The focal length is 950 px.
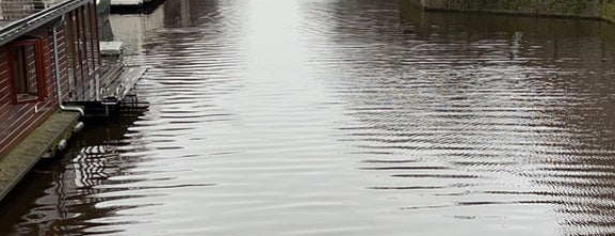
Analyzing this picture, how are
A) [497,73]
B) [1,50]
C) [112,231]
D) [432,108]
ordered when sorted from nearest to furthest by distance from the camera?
[112,231], [1,50], [432,108], [497,73]

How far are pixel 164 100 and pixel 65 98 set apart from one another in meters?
2.78

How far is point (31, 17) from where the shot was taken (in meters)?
15.0

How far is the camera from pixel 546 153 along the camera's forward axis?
1552 centimetres

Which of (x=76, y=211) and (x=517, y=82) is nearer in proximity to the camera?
(x=76, y=211)

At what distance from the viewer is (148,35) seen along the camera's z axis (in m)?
32.9

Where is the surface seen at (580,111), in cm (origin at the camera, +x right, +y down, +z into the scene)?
(541, -13, 1890)

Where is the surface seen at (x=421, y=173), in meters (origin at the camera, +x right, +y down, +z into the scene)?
(1.71, 0.83, 14.32)

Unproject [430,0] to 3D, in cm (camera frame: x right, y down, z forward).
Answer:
(520, -498, 4050)

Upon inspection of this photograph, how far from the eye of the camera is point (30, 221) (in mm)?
12597

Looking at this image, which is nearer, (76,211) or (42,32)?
(76,211)

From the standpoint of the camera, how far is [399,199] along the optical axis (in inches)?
515

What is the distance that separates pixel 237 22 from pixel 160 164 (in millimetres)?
22481

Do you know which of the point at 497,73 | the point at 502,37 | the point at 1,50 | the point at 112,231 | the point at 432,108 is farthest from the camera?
the point at 502,37

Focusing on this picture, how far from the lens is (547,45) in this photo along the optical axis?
1147 inches

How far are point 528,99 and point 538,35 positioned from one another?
12096 mm

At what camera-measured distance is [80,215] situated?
12.8 meters

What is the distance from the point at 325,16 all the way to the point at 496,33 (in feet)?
30.2

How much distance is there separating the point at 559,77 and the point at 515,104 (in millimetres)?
3924

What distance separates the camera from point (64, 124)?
1647 cm

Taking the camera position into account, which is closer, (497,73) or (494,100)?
(494,100)

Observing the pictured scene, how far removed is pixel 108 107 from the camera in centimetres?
1835

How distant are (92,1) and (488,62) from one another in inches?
429
